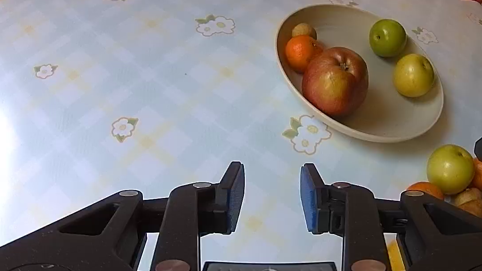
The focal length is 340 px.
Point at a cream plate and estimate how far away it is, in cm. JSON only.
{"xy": [389, 116], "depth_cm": 32.6}
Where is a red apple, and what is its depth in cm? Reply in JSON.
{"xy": [334, 82], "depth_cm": 26.9}
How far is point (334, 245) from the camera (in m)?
0.233
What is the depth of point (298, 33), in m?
0.349
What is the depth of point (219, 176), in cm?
25.3
